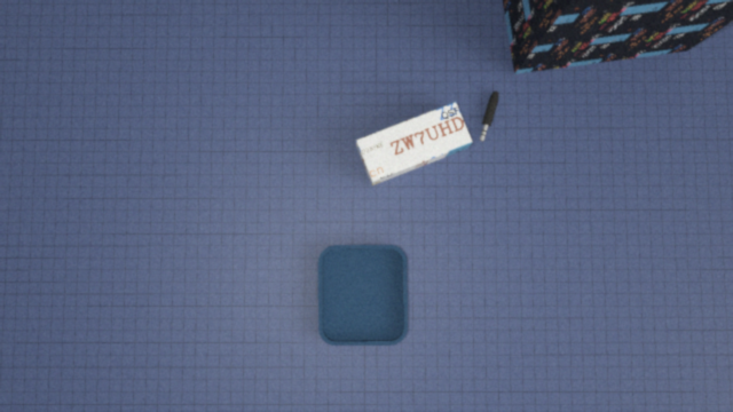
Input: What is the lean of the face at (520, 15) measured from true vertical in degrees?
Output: 0
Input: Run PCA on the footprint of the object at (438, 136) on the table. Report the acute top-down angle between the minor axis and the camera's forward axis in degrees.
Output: 21
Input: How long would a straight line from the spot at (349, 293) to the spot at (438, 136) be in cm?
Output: 14.2
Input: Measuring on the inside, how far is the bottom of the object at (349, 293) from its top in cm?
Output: 0.8
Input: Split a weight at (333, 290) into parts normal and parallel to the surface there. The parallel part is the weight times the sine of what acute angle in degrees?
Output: 0
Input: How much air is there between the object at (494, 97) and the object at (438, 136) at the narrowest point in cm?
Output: 1.1
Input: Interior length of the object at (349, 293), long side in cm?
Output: 7.2
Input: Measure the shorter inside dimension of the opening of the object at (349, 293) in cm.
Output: 6.3
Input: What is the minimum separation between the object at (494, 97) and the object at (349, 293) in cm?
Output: 11.0
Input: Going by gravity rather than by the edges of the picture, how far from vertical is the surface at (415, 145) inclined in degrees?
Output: 90
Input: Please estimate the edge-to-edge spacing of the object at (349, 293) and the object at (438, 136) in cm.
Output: 4.8
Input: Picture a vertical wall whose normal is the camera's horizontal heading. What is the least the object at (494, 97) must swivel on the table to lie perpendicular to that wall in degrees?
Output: 18
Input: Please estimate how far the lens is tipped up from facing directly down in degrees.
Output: 5
